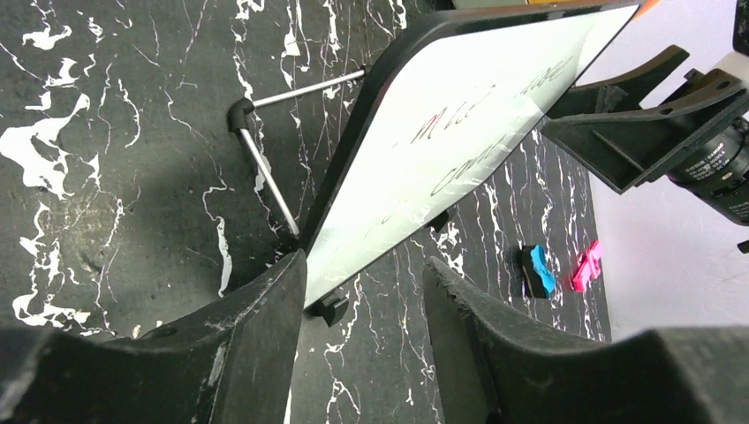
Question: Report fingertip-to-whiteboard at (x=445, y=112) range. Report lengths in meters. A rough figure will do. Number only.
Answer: 0.08

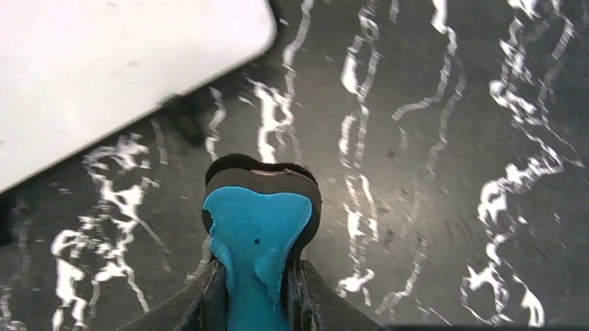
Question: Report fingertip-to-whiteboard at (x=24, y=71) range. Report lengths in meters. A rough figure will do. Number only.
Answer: 0.17

